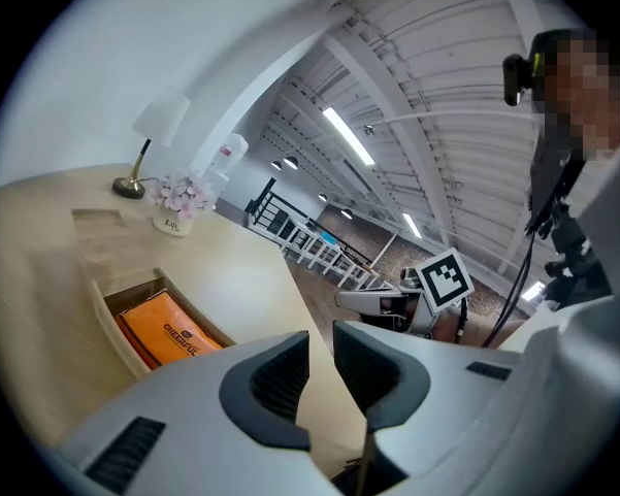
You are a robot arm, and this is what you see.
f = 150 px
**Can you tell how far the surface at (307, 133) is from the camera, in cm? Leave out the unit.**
377

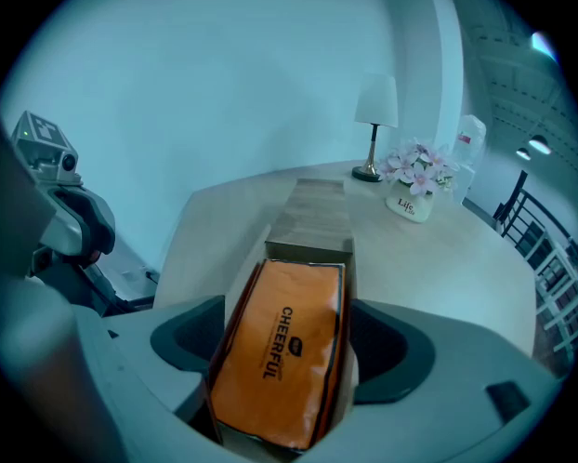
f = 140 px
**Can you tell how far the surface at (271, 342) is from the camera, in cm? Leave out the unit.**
9

